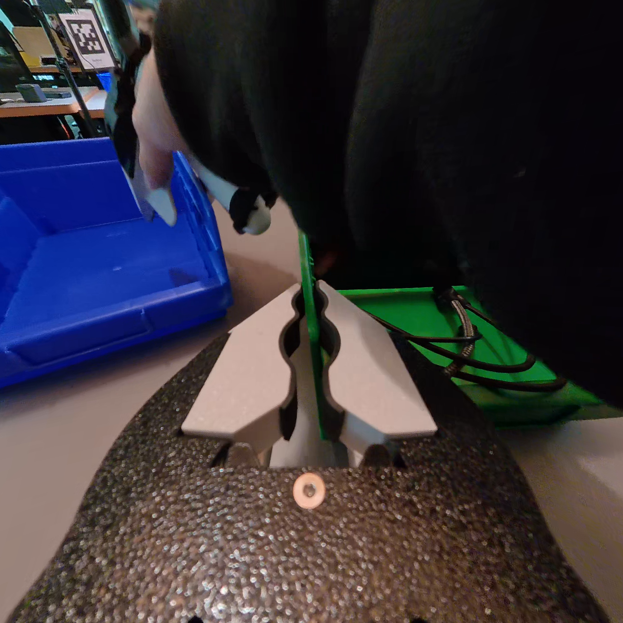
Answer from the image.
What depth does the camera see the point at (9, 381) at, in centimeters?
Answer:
18.9 cm
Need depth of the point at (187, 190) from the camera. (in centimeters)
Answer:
26.8 cm
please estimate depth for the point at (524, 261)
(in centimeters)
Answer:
4.8 cm
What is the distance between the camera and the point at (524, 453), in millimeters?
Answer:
168 mm
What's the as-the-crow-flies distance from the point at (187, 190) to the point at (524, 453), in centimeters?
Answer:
35.4 cm
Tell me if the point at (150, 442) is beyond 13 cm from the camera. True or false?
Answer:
False
